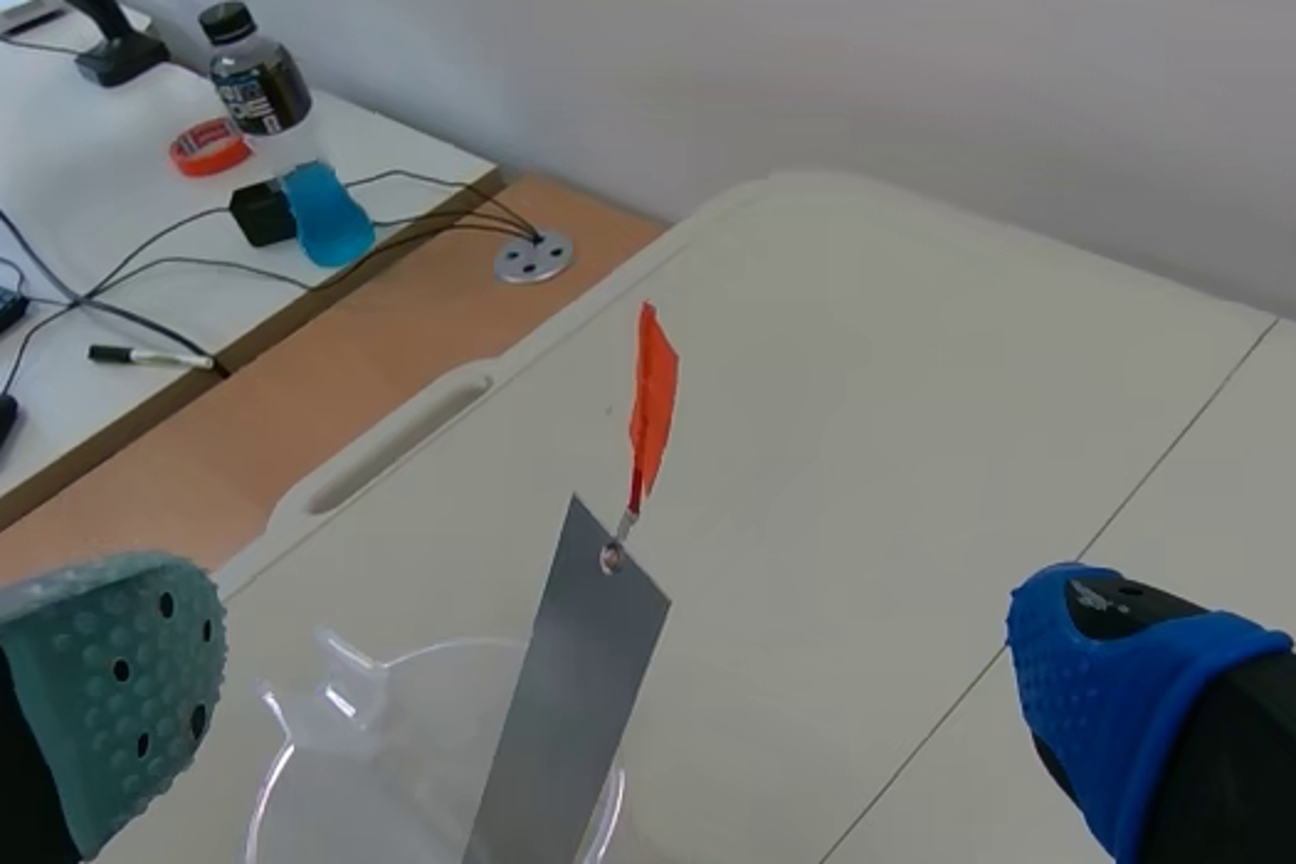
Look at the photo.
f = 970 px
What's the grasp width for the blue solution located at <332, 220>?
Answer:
It's about 6.0 cm across.
